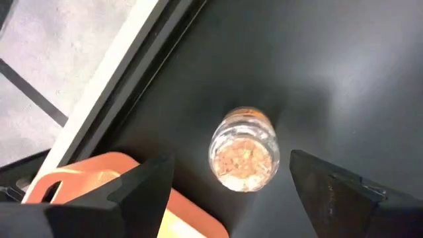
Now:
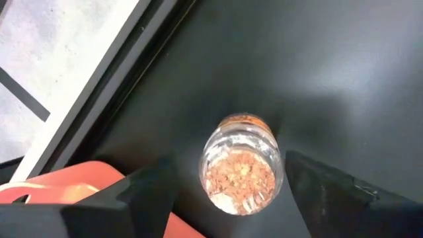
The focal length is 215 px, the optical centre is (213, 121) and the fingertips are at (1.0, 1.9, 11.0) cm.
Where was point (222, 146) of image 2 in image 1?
[227, 135]
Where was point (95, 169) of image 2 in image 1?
[115, 158]
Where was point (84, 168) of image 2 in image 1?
[105, 158]
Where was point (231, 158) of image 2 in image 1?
[236, 144]
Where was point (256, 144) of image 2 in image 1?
[257, 133]
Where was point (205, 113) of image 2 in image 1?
[212, 107]
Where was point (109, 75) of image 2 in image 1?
[127, 76]
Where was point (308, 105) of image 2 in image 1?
[302, 99]
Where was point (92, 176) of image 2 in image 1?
[113, 164]
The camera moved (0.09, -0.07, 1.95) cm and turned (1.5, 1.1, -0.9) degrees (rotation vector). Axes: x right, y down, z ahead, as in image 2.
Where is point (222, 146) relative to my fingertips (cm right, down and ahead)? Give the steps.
Match in image 1: (227, 135)
Lens distortion: small
Corrected for the turn = (227, 135) rotated by (-1.5, -1.1, 0.9) degrees = (223, 141)
Parallax in y = 141 - 146 = -5 px, too small to triangulate
Depth by eye ≈ 9.3 cm
Right of the camera = (x - centre x) · depth / focal length = (222 - 213) · 9.3 / 215 = 0.4 cm
Down from the camera = (y - centre y) · depth / focal length = (146 - 121) · 9.3 / 215 = 1.1 cm
Offset = (right, down, depth) - fingertips = (0.4, 1.1, 9.3) - (1.0, 1.9, 11.0) = (-0.6, -0.8, -1.7) cm
Between the fingers? maybe
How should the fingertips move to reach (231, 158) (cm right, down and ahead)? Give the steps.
Match in image 1: (236, 144)
Lens distortion: small
Corrected for the turn = (236, 144) rotated by (-1.5, -1.1, 0.9) degrees = (231, 150)
Parallax in y = 150 - 158 = -8 px, too small to triangulate
Depth by eye ≈ 8.7 cm
Right of the camera = (x - centre x) · depth / focal length = (231 - 213) · 8.7 / 215 = 0.7 cm
Down from the camera = (y - centre y) · depth / focal length = (158 - 121) · 8.7 / 215 = 1.5 cm
Offset = (right, down, depth) - fingertips = (0.7, 1.5, 8.7) - (1.0, 1.9, 11.0) = (-0.3, -0.4, -2.3) cm
Between the fingers? maybe
